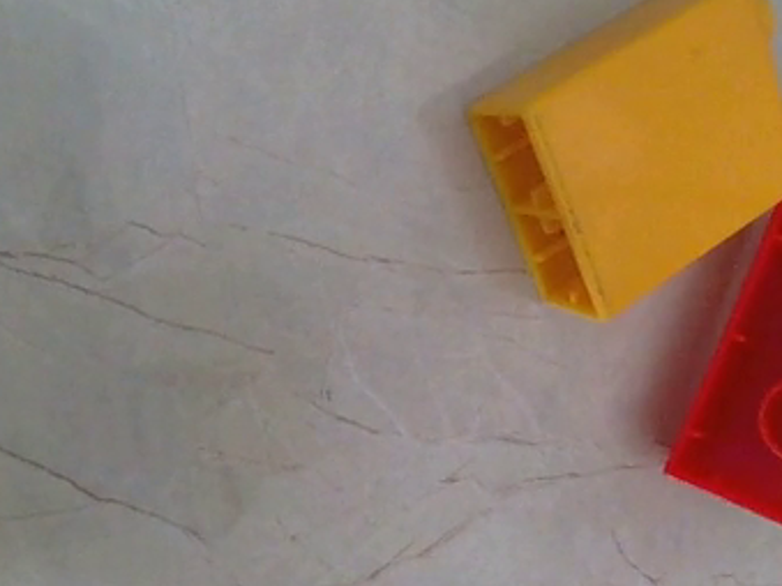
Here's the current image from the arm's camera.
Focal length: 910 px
<question>teleop here, will the yellow-orange lego at <647, 139> fit between the pads at 0.8 inches open?</question>
<answer>No.</answer>
<question>What's the depth of the yellow-orange lego at <647, 139> in this frame? (in inches) Leave out the unit.</question>
<answer>4.6</answer>
